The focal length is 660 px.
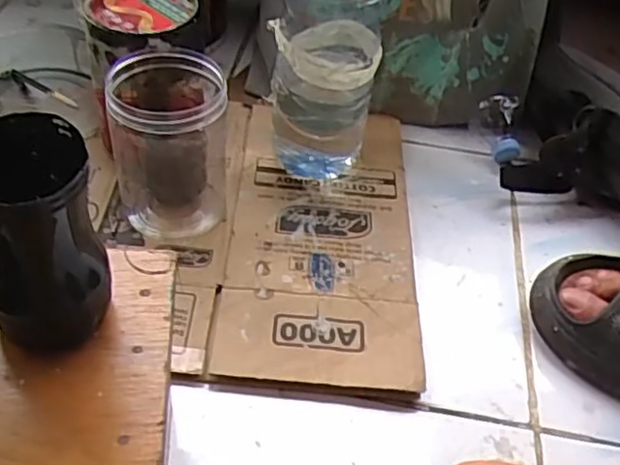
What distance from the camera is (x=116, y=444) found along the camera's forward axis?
287 millimetres

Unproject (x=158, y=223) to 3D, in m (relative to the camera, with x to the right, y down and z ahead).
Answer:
(-0.128, -0.008, 0.552)

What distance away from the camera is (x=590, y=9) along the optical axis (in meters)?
0.718

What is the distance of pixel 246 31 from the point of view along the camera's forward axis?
0.808 m

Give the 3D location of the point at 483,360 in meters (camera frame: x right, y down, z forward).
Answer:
(0.130, 0.096, 0.499)

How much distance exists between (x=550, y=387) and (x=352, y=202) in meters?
0.224

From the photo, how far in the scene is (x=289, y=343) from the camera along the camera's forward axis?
0.480 m

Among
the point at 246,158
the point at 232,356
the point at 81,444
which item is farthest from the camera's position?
the point at 246,158

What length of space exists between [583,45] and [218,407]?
22.92 inches

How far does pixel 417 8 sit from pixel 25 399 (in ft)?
1.528

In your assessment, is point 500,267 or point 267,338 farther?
point 500,267

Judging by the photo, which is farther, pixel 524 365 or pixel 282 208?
pixel 282 208

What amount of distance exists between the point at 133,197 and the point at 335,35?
0.235m

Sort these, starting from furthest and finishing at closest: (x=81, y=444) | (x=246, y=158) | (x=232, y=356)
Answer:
(x=246, y=158), (x=232, y=356), (x=81, y=444)

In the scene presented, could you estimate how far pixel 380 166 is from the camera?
638 millimetres

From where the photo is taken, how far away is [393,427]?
0.451 metres

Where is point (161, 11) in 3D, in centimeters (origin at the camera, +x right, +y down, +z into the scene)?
(-12.3, -18.4, 54.3)

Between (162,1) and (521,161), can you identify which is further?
(521,161)

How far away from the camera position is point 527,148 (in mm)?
658

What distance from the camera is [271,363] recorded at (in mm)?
466

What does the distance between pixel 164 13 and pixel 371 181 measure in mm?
236

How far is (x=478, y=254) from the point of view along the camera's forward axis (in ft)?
1.880

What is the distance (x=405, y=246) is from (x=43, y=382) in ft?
1.100
